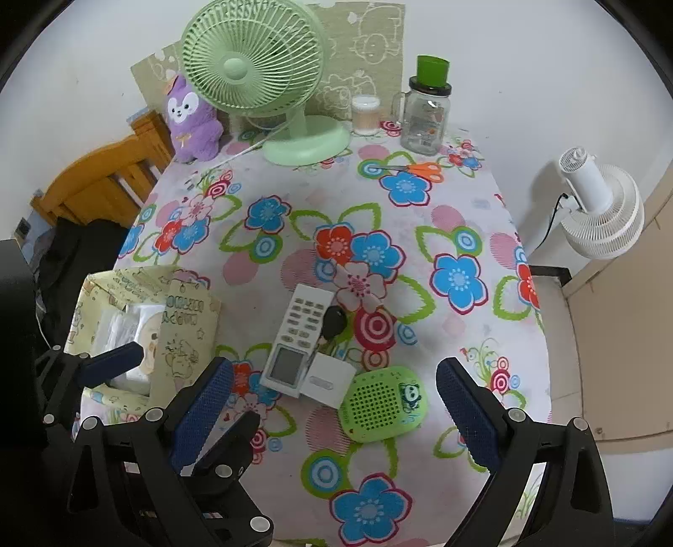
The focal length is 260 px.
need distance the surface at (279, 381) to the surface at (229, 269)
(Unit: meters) 0.173 meters.
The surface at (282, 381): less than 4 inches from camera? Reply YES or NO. NO.
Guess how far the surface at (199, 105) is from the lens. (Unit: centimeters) 37.2 centimeters.
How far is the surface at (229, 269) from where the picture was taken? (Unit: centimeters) 33.7 centimeters.
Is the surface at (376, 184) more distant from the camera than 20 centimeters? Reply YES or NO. YES.
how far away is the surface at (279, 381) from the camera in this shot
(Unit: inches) 9.9 inches.
